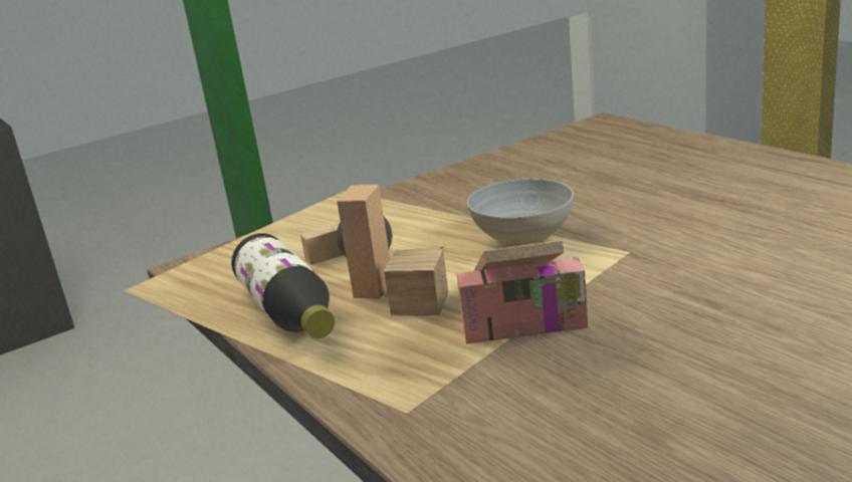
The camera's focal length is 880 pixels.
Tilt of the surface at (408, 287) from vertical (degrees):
0
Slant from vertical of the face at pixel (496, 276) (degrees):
89
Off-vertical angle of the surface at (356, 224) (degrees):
0
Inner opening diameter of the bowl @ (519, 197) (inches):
4.8
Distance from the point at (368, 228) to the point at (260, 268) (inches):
4.7
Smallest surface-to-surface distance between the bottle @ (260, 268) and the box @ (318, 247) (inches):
1.3
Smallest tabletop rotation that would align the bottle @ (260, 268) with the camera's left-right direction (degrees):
62
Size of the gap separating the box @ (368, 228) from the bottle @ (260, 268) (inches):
1.4
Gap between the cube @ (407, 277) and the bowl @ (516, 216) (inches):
3.5
